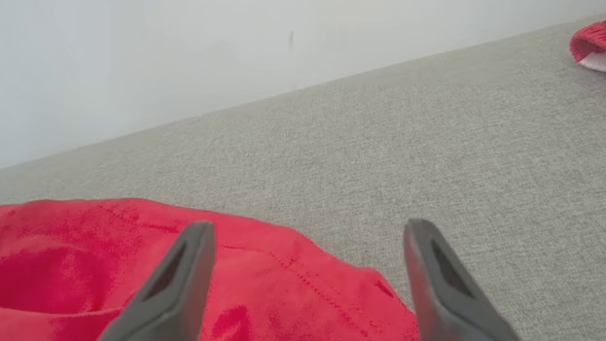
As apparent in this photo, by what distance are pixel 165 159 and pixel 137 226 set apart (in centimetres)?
10.8

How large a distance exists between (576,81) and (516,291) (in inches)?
6.46

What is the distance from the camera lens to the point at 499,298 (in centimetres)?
17.0

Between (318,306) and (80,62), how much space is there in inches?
20.09

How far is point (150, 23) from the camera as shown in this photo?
539 millimetres

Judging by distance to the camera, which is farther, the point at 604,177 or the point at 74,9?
the point at 74,9

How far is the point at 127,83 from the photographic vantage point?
22.78 inches

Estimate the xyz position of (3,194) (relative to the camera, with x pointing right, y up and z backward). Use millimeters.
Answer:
(-236, -20, -382)

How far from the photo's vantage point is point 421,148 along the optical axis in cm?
25.9

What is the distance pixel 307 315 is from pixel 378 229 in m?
0.06

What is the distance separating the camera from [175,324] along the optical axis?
3.19 inches

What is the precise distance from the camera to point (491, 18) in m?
0.51

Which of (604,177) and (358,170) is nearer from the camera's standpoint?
(604,177)

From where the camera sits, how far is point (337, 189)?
0.819 feet

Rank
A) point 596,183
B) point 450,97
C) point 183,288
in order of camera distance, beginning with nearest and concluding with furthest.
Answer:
point 183,288 → point 596,183 → point 450,97

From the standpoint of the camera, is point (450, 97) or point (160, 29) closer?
point (450, 97)

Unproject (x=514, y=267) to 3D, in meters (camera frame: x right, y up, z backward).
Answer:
(0.082, -0.038, -0.179)

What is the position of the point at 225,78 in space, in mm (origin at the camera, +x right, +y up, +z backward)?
(-90, 108, -568)

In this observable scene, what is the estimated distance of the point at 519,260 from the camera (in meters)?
0.18

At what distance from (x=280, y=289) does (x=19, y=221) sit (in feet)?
0.48

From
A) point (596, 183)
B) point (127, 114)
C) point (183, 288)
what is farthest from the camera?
point (127, 114)

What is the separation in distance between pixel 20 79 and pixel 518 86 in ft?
1.84

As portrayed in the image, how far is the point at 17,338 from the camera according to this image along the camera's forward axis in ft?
0.52
